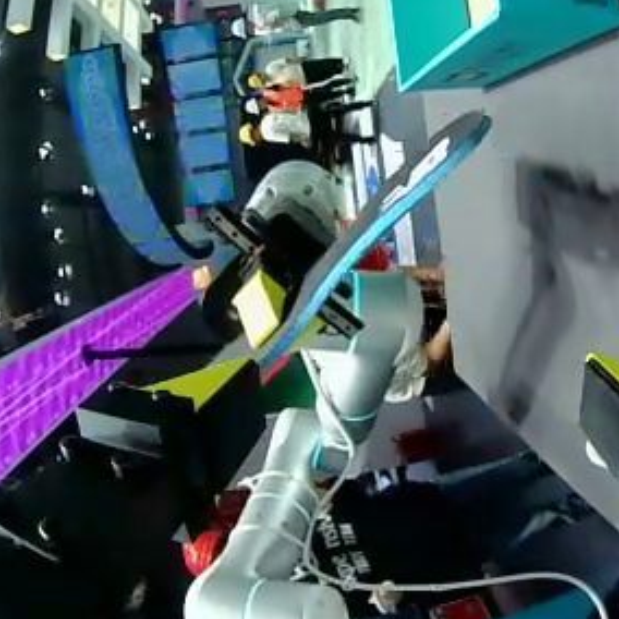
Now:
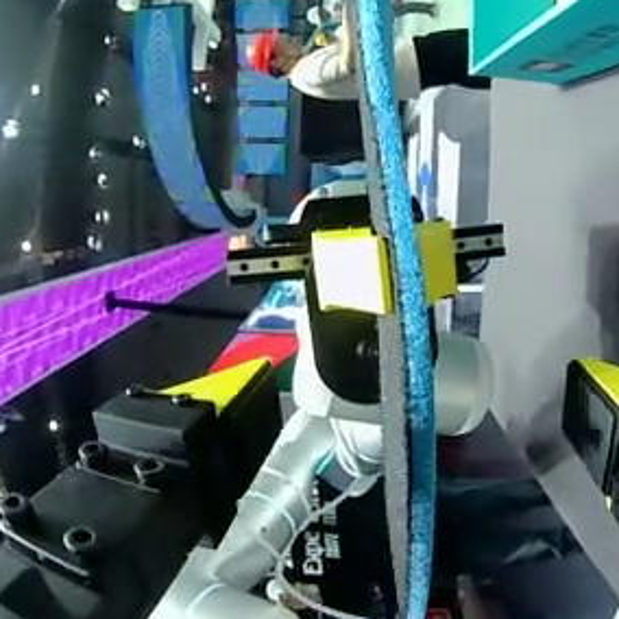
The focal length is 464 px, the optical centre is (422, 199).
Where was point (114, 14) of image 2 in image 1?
[44, 64]
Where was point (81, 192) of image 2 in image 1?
[40, 250]
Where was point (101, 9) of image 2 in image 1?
[31, 62]
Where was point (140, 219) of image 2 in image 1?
[101, 267]
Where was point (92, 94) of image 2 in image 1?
[35, 150]
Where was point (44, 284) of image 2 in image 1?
[21, 349]
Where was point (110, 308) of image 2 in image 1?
[89, 361]
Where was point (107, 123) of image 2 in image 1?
[54, 176]
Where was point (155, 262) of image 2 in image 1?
[124, 308]
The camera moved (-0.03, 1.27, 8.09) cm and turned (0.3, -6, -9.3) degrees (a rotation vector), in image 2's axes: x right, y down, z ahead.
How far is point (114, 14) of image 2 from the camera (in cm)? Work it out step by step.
In image 1: (44, 64)
Lens distortion: too large to triangulate
Depth by eye ≈ 591.1 cm
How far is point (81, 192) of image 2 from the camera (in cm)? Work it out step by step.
In image 1: (40, 250)
Lens distortion: too large to triangulate
Depth by eye ≈ 593.9 cm
